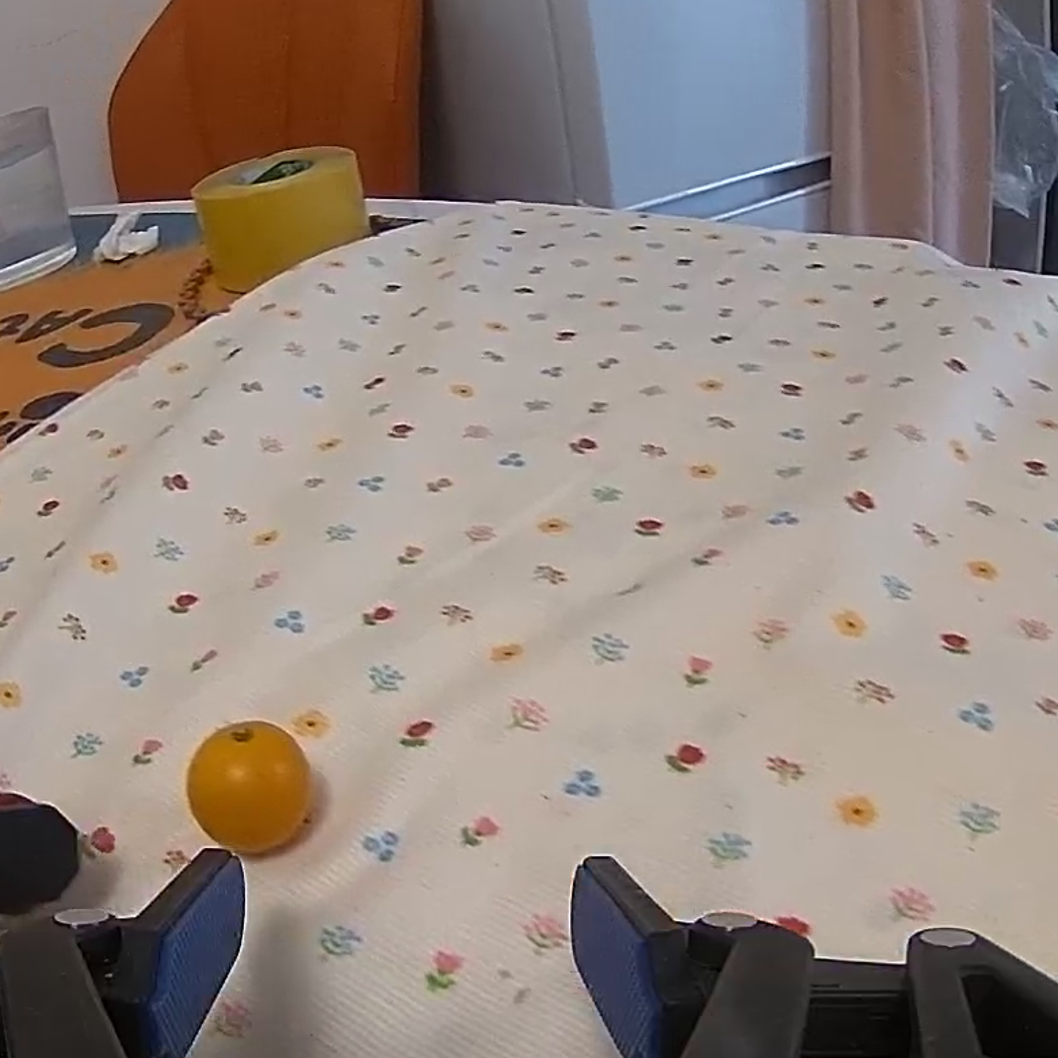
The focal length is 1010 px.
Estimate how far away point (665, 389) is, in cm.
30.9
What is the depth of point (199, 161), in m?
1.072
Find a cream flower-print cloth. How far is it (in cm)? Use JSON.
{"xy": [867, 589], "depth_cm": 21.6}
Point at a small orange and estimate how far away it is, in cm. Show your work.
Position in the image: (251, 786)
Edge pixels: (248, 721), (248, 854)
Size in the image = 854 - 721 = 133 px
Real size ~ 2.6 cm
Depth = focal length * real size / size in the image = 1010 * 2.6 / 133 = 19.7 cm
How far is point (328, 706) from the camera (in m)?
0.223
